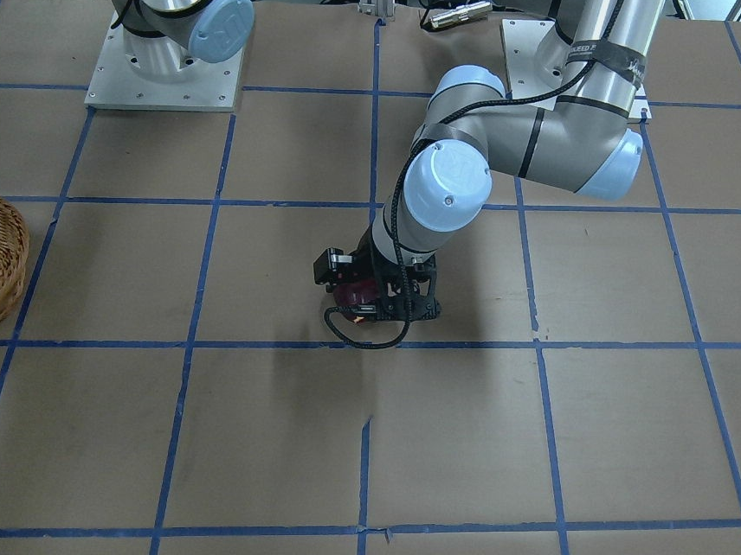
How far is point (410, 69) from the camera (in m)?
1.13
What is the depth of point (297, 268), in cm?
91.0
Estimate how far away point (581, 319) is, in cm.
89.2
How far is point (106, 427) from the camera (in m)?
0.78
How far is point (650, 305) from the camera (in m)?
0.91
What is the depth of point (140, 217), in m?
0.94
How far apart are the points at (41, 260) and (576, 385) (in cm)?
79.9
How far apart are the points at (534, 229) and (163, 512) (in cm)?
65.1
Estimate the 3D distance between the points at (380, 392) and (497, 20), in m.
0.79
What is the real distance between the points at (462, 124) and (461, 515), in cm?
47.6
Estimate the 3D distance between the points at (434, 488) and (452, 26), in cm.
84.7
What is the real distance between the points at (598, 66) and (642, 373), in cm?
46.4
